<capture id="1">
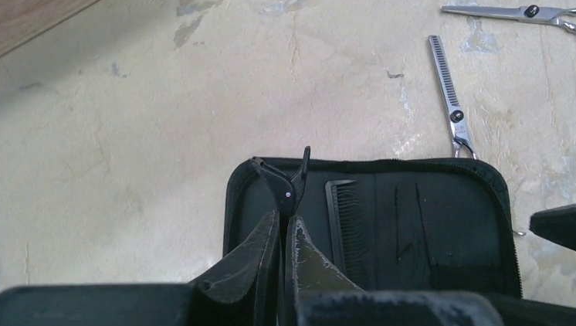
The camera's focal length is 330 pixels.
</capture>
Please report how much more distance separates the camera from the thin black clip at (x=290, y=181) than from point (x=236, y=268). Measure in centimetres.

5.6 centimeters more distance.

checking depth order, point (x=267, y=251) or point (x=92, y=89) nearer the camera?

Point (x=267, y=251) is closest.

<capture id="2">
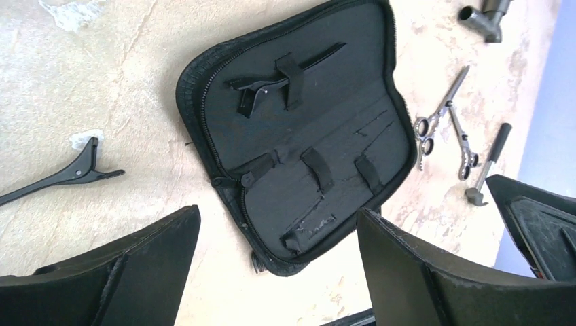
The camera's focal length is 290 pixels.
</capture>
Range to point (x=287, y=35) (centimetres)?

Looks like 21.0 centimeters.

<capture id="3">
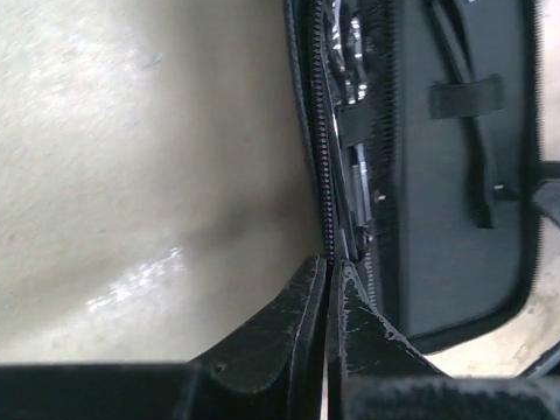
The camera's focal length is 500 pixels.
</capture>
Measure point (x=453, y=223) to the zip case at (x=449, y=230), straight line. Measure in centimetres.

Roughly 0.4 centimeters.

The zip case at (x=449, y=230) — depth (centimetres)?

Somewhere near 24.6 centimeters.

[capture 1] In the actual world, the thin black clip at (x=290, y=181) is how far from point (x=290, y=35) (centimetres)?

That's roughly 17.5 centimeters.

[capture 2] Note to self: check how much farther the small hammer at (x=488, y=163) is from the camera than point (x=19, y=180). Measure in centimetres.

It's 35.6 centimeters deeper.

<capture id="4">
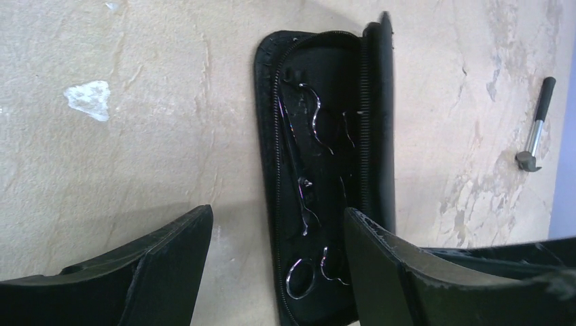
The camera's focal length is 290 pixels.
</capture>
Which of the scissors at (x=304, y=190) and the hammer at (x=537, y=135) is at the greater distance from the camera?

Farther: the hammer

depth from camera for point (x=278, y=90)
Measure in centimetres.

The depth is 17.2 centimeters.

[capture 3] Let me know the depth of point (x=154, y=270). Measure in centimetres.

Close to 19.1 centimeters.

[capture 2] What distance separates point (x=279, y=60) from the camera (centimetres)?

About 21.2 centimeters from the camera.

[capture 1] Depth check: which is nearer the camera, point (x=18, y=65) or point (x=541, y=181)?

Point (x=541, y=181) is nearer.

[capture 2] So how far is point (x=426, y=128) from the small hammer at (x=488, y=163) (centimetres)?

roughly 22.5 centimeters

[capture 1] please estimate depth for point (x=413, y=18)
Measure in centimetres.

27.4 centimeters.

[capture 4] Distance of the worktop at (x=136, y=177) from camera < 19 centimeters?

yes

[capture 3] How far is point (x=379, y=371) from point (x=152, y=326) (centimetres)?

13.7 centimeters

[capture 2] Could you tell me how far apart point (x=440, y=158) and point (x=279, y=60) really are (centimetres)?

Approximately 31.0 centimeters.

